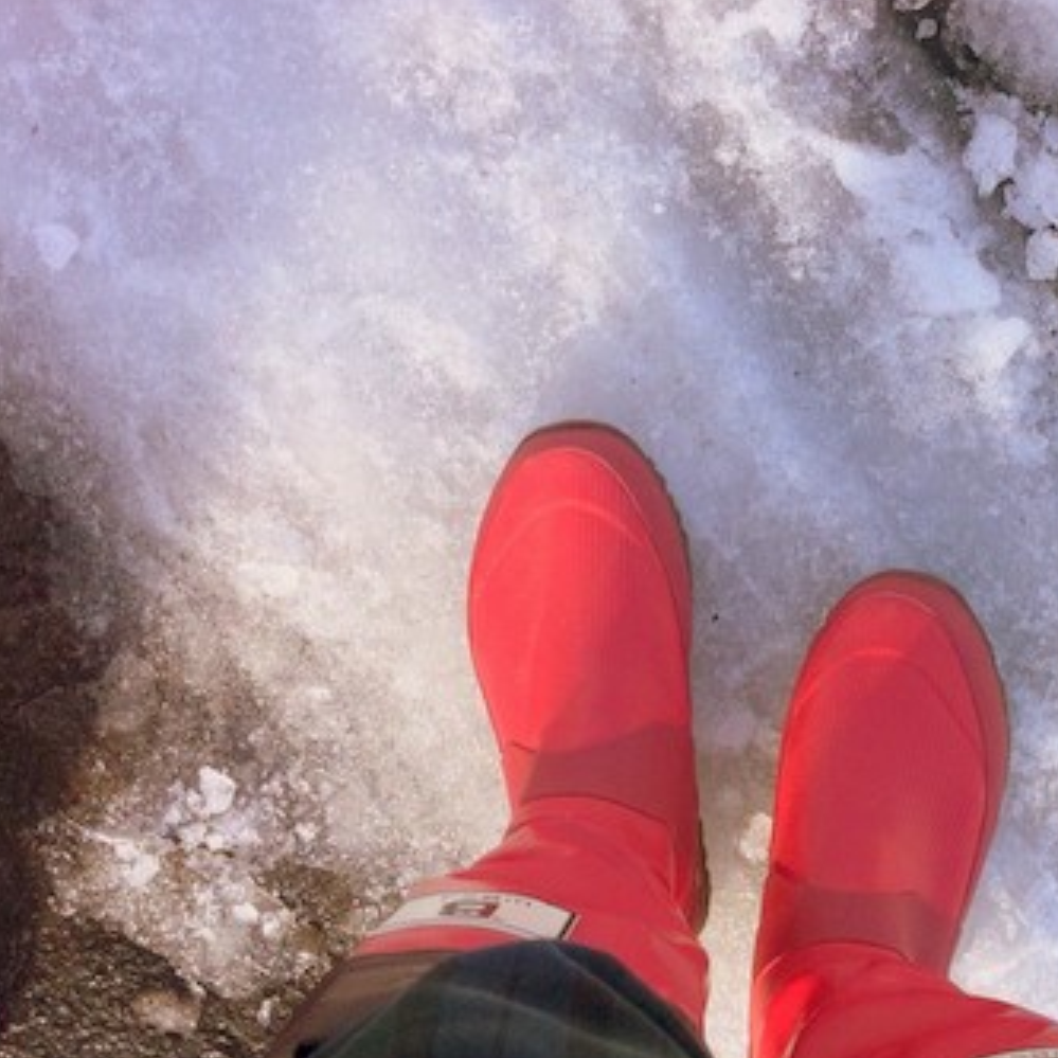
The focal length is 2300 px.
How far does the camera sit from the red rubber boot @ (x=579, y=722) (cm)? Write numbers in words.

One hundred four centimetres

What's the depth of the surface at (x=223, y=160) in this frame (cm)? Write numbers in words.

One hundred five centimetres

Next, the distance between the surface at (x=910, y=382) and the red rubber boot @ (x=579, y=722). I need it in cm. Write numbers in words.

Twenty-two centimetres

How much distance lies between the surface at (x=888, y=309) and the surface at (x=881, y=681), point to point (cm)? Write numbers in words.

Seventeen centimetres

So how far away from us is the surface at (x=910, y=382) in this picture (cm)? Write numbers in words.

One hundred five centimetres

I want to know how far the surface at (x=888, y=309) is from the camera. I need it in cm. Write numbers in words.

One hundred five centimetres

